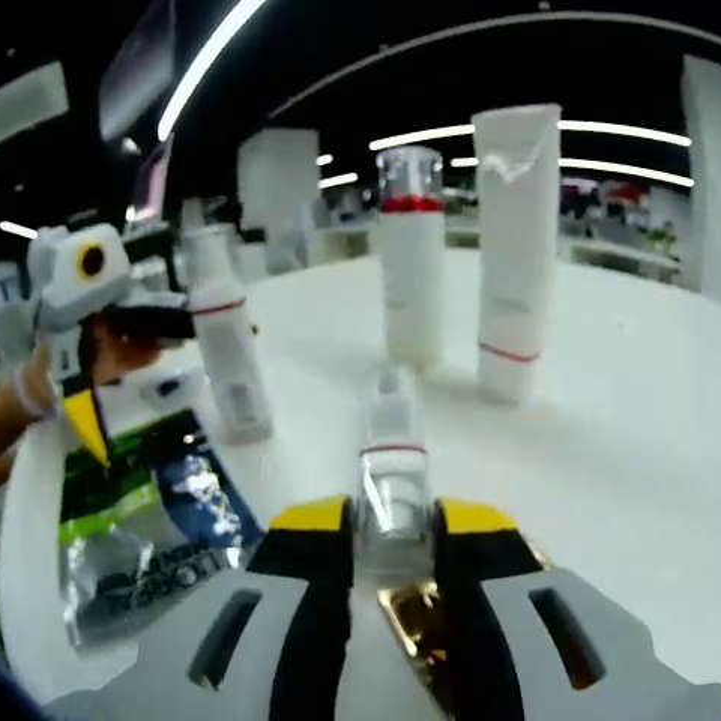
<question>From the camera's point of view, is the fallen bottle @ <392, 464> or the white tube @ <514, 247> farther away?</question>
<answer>The white tube</answer>
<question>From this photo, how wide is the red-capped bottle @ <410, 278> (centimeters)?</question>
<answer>About 4.5 centimeters</answer>
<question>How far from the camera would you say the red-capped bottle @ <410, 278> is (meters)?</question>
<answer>About 0.214 meters</answer>
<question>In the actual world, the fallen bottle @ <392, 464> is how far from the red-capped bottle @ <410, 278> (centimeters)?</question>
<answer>About 13.5 centimeters</answer>
